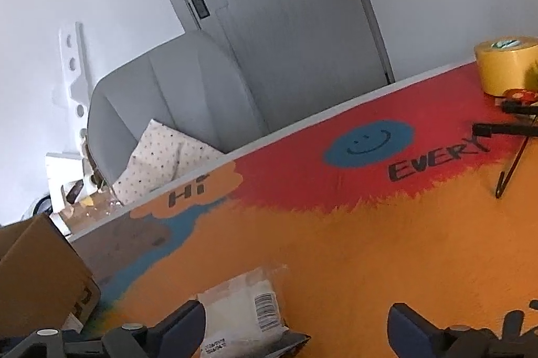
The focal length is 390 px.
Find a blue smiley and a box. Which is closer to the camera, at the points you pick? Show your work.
Blue smiley: pixel (370, 143), depth ≈ 38.6 cm
Box: pixel (23, 278), depth ≈ 25.1 cm
Compare the depths: 25.1 < 38.6
Closer to the camera: box
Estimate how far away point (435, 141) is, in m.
0.343
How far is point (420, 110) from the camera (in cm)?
40.5
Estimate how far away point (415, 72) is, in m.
1.594
